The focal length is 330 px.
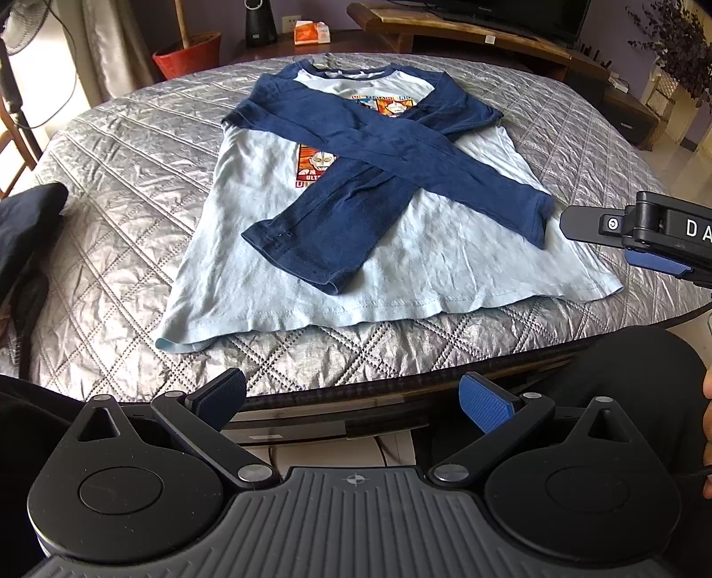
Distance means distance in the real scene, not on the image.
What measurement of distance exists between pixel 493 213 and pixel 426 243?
0.292ft

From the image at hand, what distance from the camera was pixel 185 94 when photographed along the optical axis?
18.59 inches

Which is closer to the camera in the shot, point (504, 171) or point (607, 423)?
point (607, 423)

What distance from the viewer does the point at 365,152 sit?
0.348m

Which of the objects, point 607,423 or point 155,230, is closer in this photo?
point 607,423

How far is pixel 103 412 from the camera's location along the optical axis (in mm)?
74

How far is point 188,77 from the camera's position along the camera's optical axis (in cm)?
52.4

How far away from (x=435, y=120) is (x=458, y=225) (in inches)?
7.51

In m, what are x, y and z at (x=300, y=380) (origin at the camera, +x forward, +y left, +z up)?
(0.230, 0.038, -0.059)

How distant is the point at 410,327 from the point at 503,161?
0.273 metres

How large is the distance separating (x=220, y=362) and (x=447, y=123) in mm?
403

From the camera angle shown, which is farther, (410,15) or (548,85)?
(410,15)

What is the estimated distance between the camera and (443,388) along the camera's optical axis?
24.6 centimetres

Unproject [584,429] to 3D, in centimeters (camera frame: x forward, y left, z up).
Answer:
(6.6, -6.0, -3.4)

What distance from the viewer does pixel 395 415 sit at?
37.3 centimetres

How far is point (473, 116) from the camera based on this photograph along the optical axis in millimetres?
423

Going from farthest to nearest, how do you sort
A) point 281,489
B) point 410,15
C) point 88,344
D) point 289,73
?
1. point 410,15
2. point 289,73
3. point 88,344
4. point 281,489

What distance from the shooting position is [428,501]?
0.170 ft

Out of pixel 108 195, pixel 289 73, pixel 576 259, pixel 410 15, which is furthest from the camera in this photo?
pixel 410 15

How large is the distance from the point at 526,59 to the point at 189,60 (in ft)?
4.422

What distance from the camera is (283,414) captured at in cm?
25.9

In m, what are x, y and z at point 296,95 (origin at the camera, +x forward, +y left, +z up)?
(0.434, 0.088, 0.309)

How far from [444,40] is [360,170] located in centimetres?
112.0
